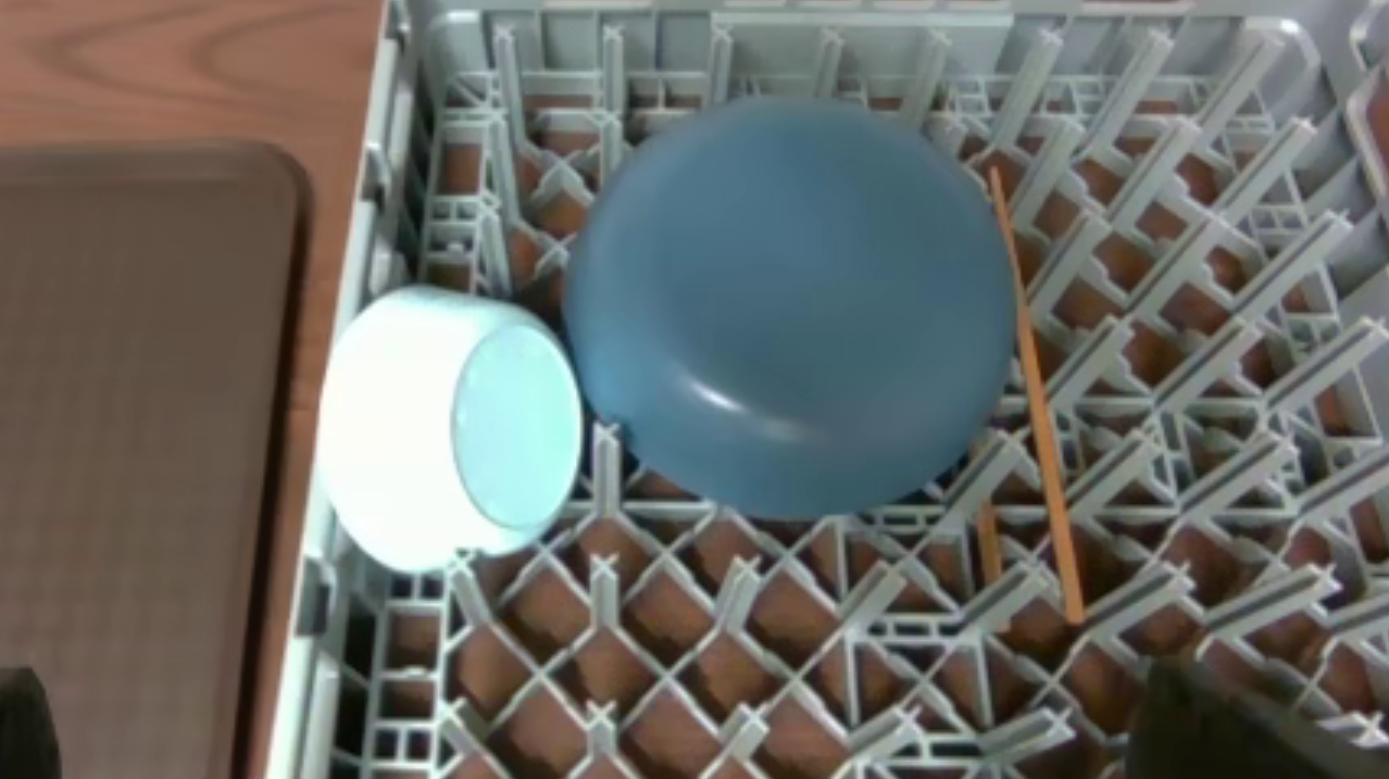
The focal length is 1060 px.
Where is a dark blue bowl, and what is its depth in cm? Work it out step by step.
Location: (787, 278)
Edge pixels: (565, 308), (1012, 308)
Size in the image = 1012 − 565 = 447 px
Real size ≈ 18.5 cm
Distance = focal length × real size / size in the image = 1060 × 18.5 / 447 = 43.9 cm
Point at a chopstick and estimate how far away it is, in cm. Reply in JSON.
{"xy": [1071, 601], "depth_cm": 45.0}
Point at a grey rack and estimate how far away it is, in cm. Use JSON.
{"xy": [657, 734], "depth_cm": 44.8}
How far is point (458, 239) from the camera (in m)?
0.55
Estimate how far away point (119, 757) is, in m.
0.45
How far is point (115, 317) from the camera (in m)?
0.55
